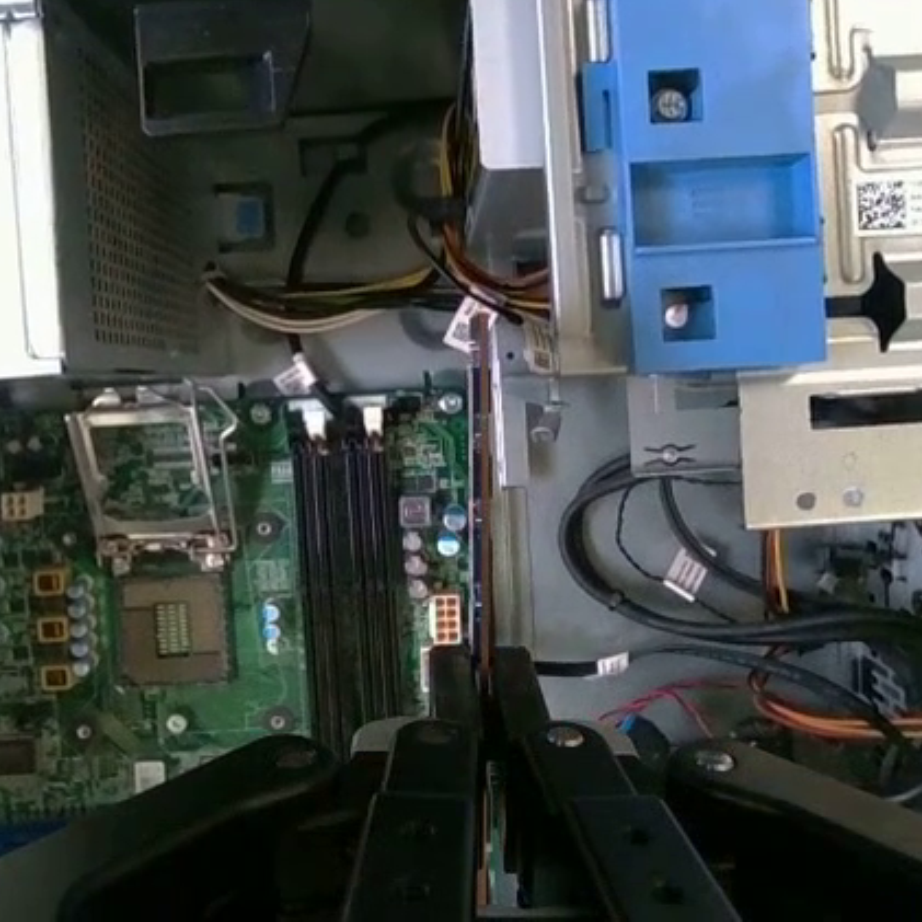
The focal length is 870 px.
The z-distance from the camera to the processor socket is 329 millimeters.
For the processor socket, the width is 41 millimeters.
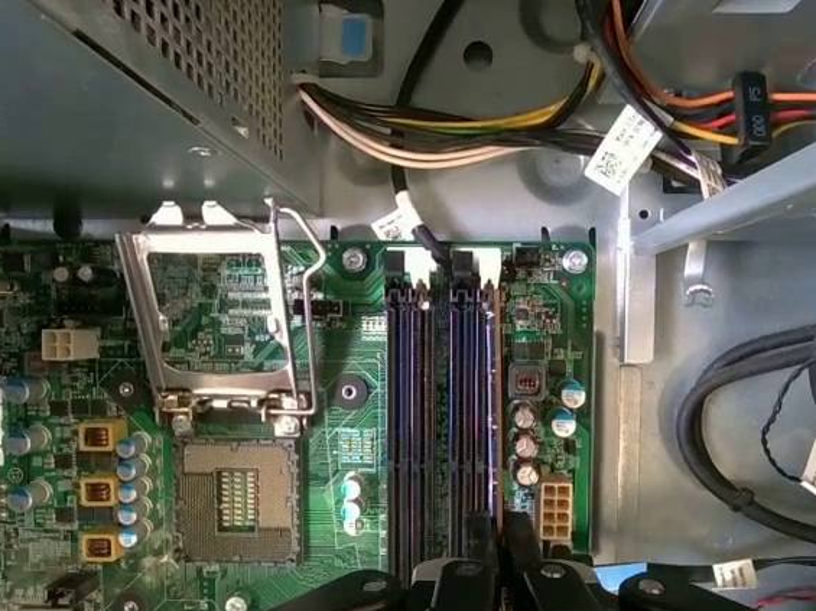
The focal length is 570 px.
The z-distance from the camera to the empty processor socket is 191 millimeters.
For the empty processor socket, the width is 39 millimeters.
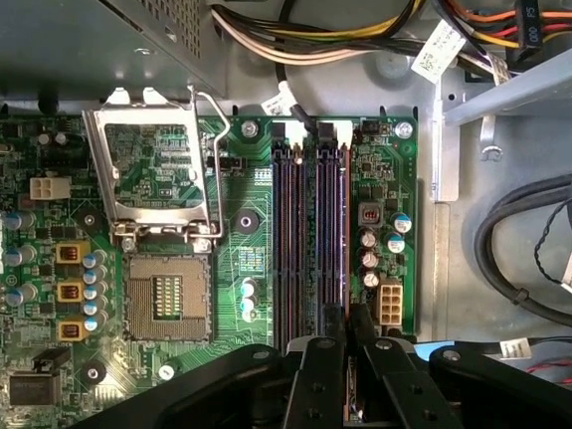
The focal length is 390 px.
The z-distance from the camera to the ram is 171 millimeters.
